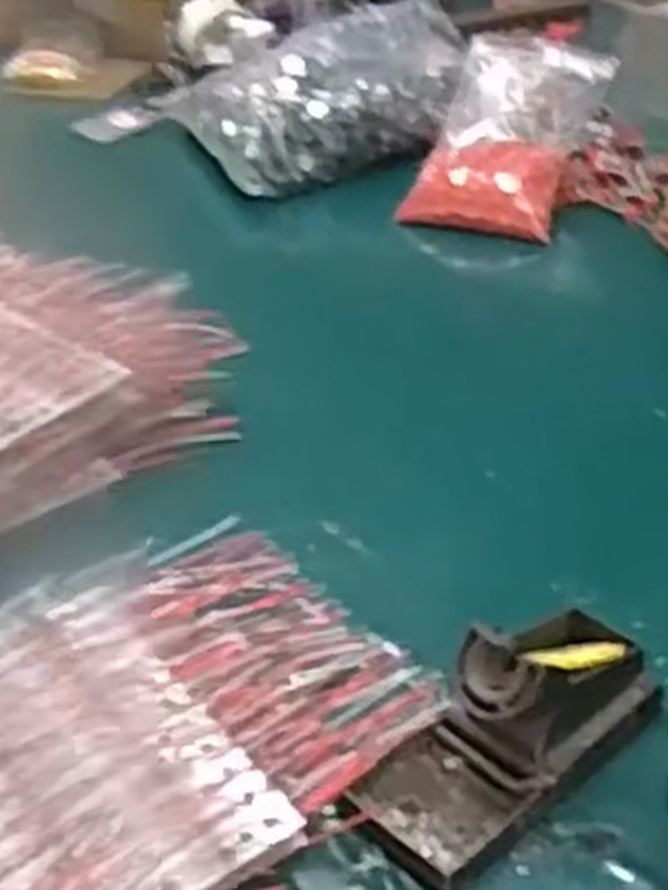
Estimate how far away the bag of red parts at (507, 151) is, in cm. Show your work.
Opposite edges: (548, 38), (471, 231)
Real span ≈ 17.8 cm
Span in the image = √((548 − 471)² + (231 − 38)²) = 208 px
Focal length ≈ 1290 px
Depth = focal length × real span ÷ span in the image = 1290 × 17.8 ÷ 208 = 110.4 cm
